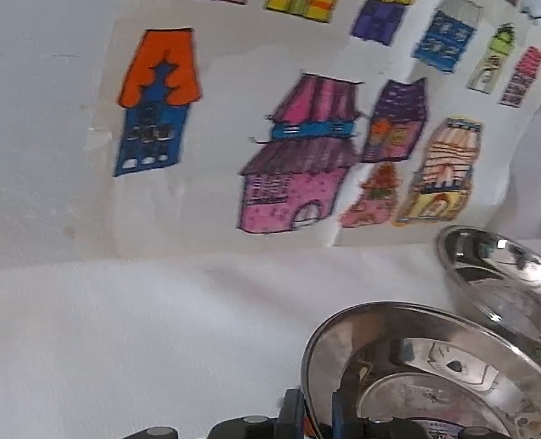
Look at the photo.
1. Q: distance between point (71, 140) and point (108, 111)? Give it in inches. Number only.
0.9
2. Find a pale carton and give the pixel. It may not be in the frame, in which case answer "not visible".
not visible
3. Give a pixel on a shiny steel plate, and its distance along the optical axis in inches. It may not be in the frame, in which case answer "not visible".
(438, 373), 8.5 in
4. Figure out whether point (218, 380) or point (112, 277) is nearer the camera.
point (218, 380)
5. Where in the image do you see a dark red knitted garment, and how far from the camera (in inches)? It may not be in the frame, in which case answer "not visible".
not visible
